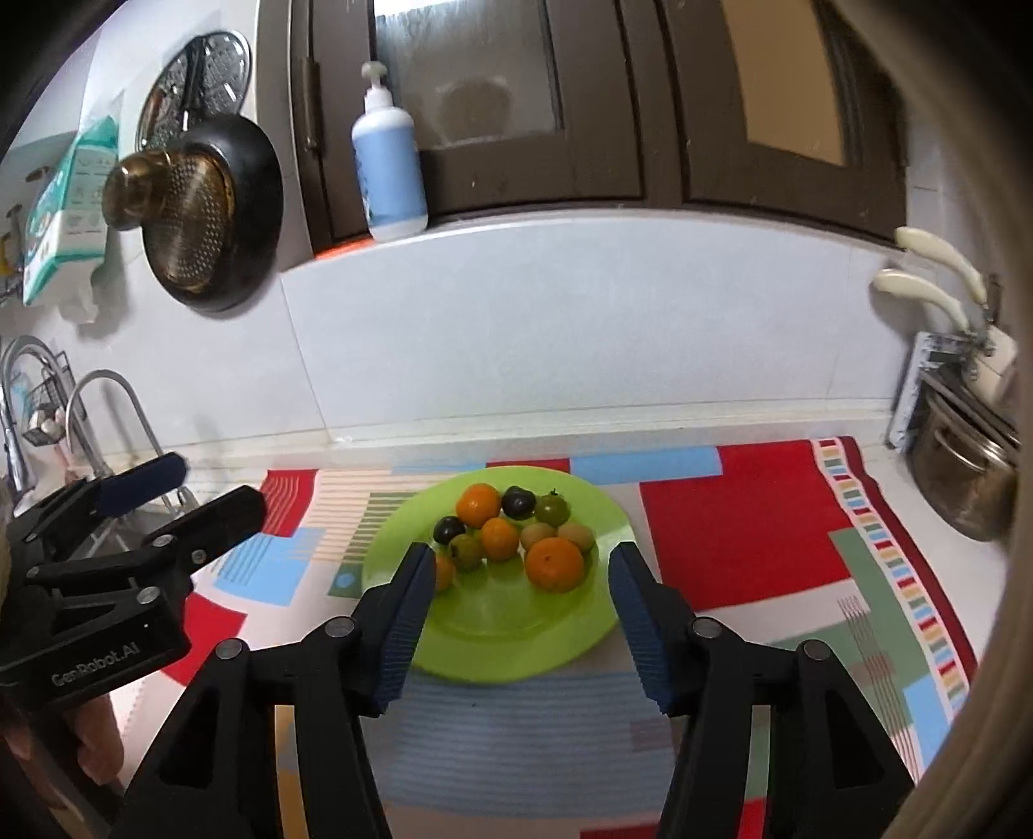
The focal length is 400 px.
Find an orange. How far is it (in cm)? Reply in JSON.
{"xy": [554, 563], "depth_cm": 26.6}
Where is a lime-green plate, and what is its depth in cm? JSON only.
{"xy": [492, 627], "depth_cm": 26.0}
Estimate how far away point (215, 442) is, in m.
0.44
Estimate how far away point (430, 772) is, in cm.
17.3
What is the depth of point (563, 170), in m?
0.32
